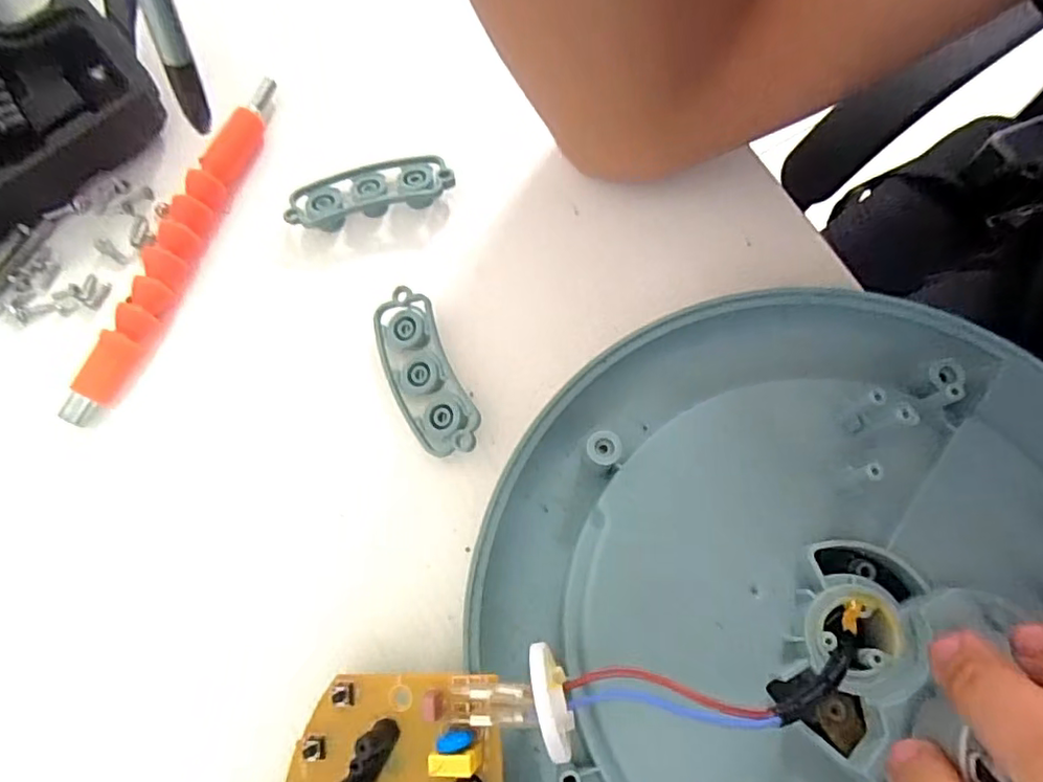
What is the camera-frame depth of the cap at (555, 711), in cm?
19.1
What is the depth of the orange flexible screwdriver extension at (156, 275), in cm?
26.1
